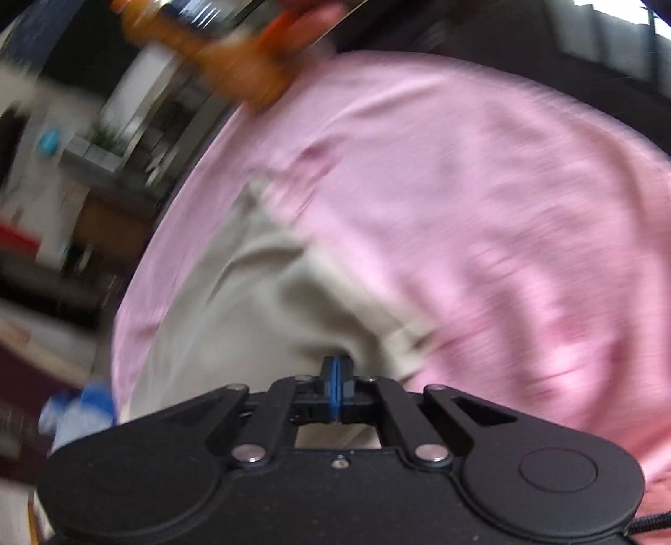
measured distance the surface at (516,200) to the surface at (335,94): 23.4 cm
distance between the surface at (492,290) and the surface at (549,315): 3.2 cm
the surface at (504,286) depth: 13.4 cm
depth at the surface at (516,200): 14.2 cm
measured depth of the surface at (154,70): 149.5 cm
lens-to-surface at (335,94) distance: 28.3 cm
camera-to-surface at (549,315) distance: 11.6 cm
